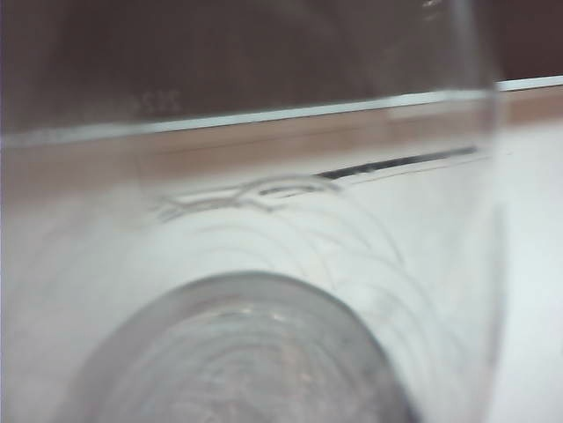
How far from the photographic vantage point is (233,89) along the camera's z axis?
43.7cm

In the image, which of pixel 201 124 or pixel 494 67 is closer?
pixel 201 124

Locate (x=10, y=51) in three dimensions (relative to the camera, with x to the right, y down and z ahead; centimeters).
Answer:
(-23.6, -13.6, 33.8)

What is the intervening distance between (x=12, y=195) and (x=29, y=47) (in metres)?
0.128

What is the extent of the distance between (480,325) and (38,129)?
41.7 centimetres

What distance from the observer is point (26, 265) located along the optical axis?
277 millimetres

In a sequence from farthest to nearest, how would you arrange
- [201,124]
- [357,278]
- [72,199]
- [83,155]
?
1. [201,124]
2. [83,155]
3. [72,199]
4. [357,278]

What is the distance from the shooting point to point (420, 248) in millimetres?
310

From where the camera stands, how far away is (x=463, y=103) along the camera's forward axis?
22.23 inches

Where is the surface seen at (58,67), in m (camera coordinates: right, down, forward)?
(-0.208, -0.131, 0.361)

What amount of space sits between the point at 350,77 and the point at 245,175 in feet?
0.663

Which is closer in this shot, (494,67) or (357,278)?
(357,278)

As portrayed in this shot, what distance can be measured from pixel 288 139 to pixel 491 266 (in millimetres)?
244

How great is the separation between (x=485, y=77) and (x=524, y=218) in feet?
0.978

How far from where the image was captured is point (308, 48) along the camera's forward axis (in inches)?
17.32

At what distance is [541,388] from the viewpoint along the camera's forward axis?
0.220m

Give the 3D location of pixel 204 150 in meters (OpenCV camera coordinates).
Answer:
(-0.087, -0.065, 0.413)

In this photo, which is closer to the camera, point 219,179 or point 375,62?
point 219,179

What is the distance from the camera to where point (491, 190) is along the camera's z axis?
385 mm

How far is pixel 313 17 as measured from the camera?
421mm

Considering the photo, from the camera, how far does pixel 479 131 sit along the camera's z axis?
1.616ft

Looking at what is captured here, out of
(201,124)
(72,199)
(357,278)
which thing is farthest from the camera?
(201,124)

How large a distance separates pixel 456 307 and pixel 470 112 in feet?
1.187
